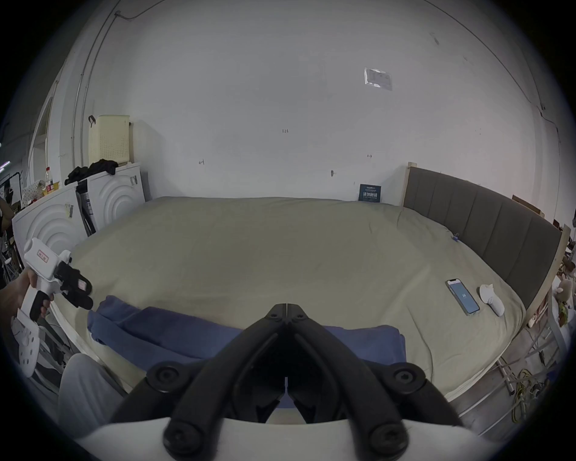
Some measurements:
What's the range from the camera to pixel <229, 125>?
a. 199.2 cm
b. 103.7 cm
b
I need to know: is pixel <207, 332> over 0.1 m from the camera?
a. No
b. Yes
b
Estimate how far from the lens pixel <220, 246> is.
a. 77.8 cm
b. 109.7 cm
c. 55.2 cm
c
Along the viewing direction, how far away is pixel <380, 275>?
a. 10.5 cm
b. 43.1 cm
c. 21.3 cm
b
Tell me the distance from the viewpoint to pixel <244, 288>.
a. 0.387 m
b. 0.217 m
a
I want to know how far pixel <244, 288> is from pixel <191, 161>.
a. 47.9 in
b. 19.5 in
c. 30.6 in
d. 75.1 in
a
